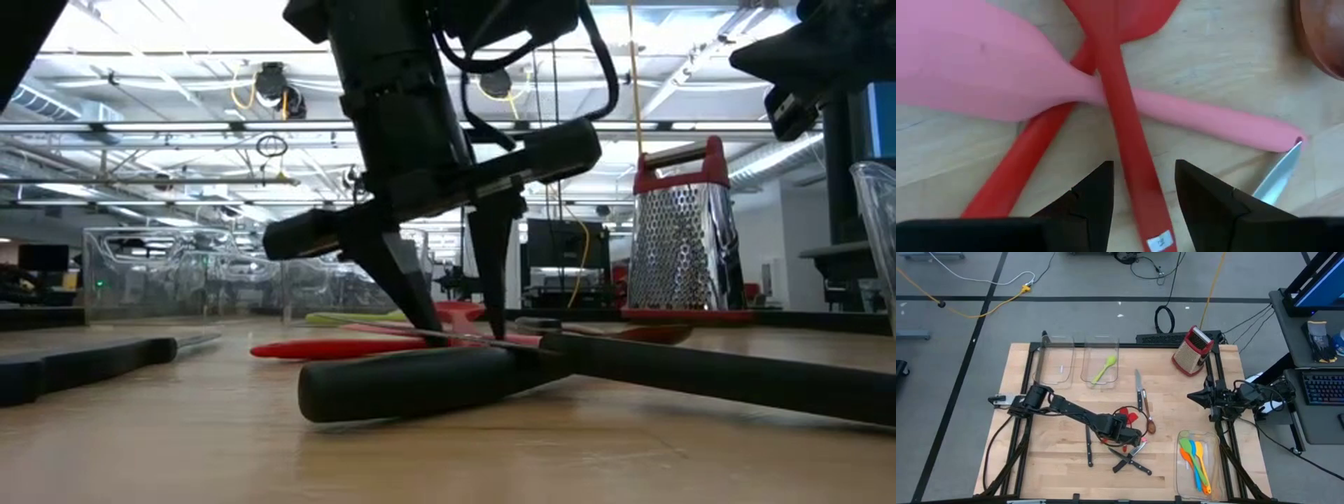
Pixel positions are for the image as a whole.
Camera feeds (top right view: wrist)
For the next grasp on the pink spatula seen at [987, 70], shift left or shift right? Left, that's it.
